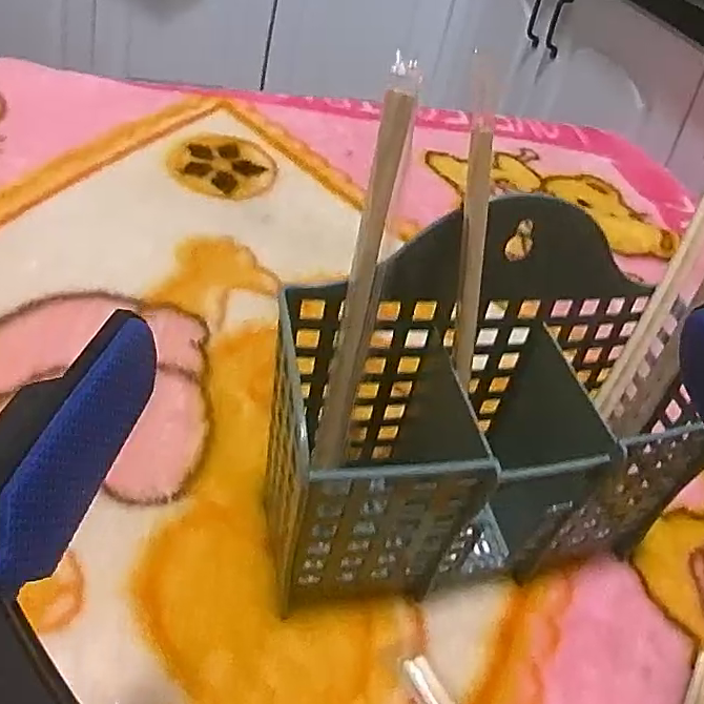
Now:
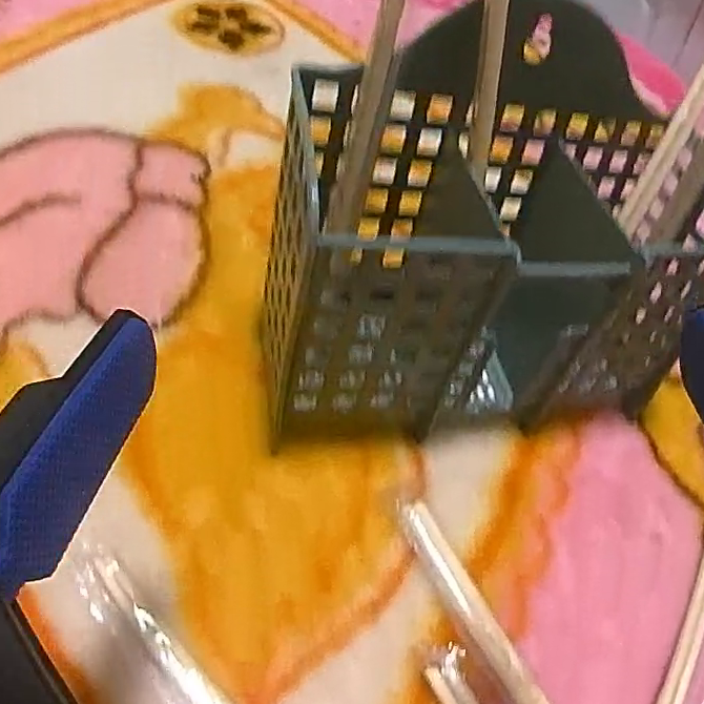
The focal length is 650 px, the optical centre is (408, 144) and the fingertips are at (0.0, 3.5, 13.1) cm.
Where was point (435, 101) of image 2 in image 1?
[420, 306]
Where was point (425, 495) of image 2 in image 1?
[425, 650]
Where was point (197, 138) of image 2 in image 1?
[194, 299]
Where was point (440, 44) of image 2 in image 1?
[422, 255]
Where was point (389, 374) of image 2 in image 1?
[390, 544]
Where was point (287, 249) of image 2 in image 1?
[286, 434]
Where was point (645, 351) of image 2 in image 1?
[631, 508]
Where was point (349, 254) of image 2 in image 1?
[341, 484]
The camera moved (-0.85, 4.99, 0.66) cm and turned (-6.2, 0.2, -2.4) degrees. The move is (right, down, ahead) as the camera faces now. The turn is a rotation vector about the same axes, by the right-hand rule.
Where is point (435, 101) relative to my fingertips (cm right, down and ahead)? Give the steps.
In image 1: (420, 306)
Lens distortion: small
With the camera's turn undone = (420, 306) rotated by (6.2, -0.2, 2.4) degrees = (412, 233)
Disparity in y = 233 - 101 = 132 px
Pixels from centre = 233 - 144 = 89 px
Depth = (focal length * move down - pixels from centre * move ahead) / disparity = (650 * 4.99 - 89 * 0.66) / 132 = (3243.5 - 58.74) / 132 = 3184.76 / 132 = 24.1 cm
Right of the camera = (x - centre x) * depth / focal length = (435 - 408) * 24.1 / 650 = 1.0 cm
Down from the camera = (y - centre y) * depth / focal length = (101 - 144) * 24.1 / 650 = -1.6 cm
Offset = (right, down, depth) - fingertips = (1.0, -1.6, 24.1) - (0.0, 3.5, 13.1) = (1.0, -5.1, 11.0) cm
Is that point where the fingertips would close? no
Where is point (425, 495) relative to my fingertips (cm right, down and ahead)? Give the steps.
In image 1: (425, 650)
Lens distortion: too large to triangulate
Depth ≈ 22.0 cm
Right of the camera ≈ 0.6 cm
Down from the camera ≈ 13.3 cm
Offset = (right, down, depth) - fingertips = (0.6, 13.3, 22.0) - (0.0, 3.5, 13.1) = (0.6, 9.8, 8.9) cm
Is that point where the fingertips would close? no
